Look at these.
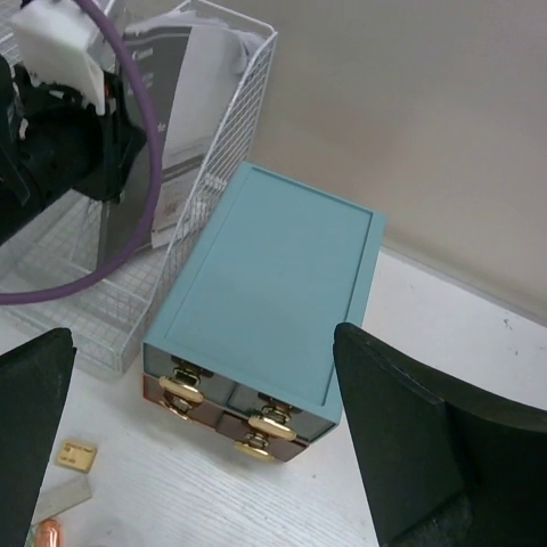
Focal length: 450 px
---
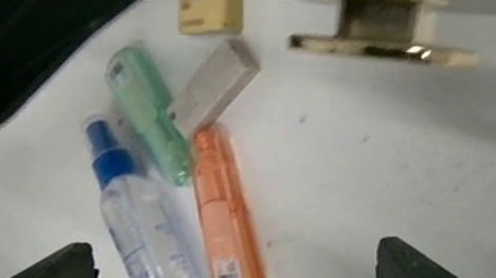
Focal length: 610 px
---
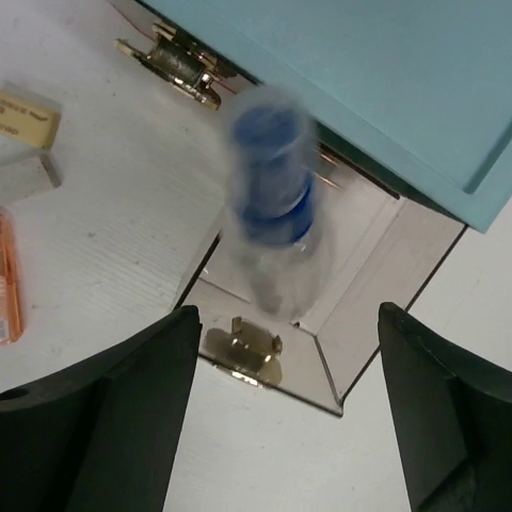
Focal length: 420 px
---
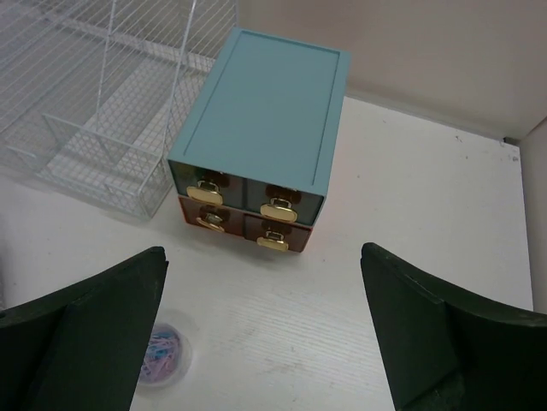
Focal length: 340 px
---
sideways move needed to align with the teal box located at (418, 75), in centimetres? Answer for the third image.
For the teal box located at (418, 75): 4.2 centimetres right.

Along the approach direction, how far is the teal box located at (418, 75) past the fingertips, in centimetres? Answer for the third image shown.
Close to 4.8 centimetres.

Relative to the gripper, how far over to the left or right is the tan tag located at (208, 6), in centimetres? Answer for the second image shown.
About 1.7 centimetres left.

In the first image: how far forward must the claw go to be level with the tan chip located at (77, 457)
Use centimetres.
I'd say 6.0 centimetres.

